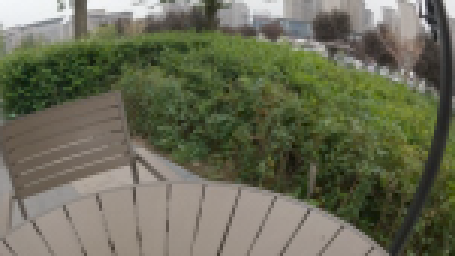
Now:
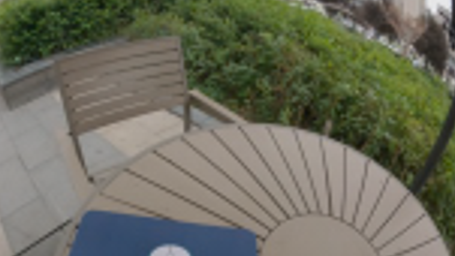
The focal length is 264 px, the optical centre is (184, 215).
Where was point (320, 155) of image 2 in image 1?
[231, 211]
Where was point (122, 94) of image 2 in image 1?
[63, 157]
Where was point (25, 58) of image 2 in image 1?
[20, 115]
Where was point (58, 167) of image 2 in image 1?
hidden
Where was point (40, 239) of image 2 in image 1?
out of view
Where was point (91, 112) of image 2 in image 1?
[35, 177]
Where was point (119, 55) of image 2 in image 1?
[59, 117]
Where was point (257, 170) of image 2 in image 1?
[125, 239]
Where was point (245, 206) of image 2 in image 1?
out of view
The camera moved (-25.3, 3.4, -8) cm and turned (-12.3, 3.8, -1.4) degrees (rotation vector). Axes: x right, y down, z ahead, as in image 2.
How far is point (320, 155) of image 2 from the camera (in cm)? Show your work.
Same point in image 1: (231, 211)
Lens distortion: too large to triangulate
Estimated depth ≈ 52.2 cm
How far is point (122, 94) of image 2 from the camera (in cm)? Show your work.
Same point in image 1: (63, 157)
Lens distortion: too large to triangulate
Estimated depth ≈ 83.1 cm
